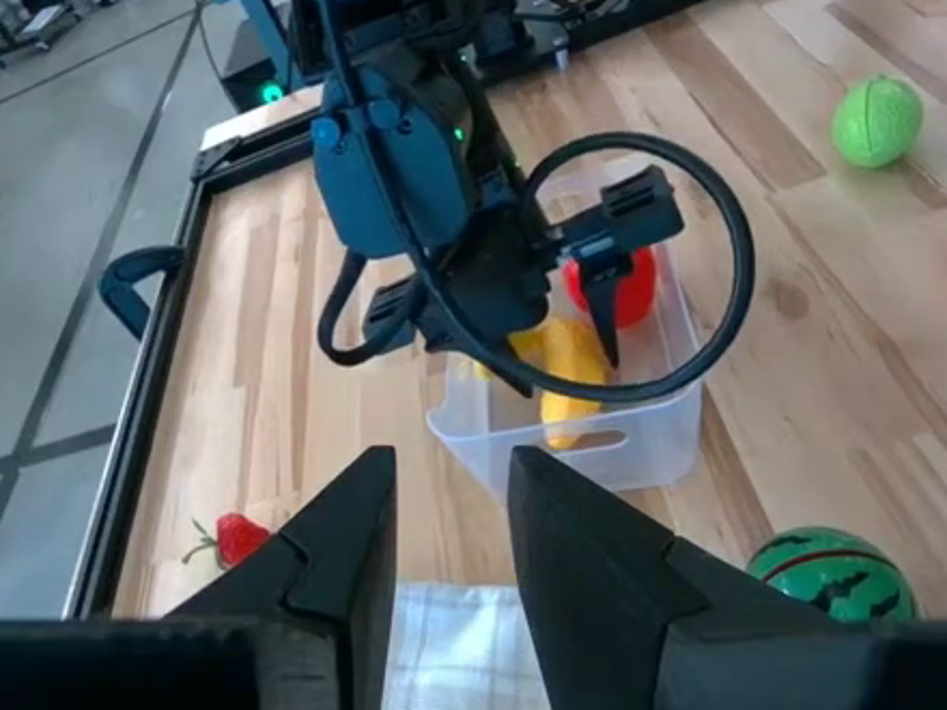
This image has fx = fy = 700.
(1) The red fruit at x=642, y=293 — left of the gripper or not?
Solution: No.
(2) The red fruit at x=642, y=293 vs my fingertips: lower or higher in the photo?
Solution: In the photo, the red fruit at x=642, y=293 appears higher than the fingertips.
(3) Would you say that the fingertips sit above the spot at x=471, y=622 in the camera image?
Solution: Yes.
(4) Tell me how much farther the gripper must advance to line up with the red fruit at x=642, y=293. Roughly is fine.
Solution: Ignoring sideways offset, the red fruit at x=642, y=293 is ahead of the fingertips along the gripper's pointing direction by 0.33 m.
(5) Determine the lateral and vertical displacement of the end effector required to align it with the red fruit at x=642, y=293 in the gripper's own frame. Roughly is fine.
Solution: The sideways and vertical offset from the gripper's axis to the red fruit at x=642, y=293 is 0.14 m to the right and 0.05 m down.
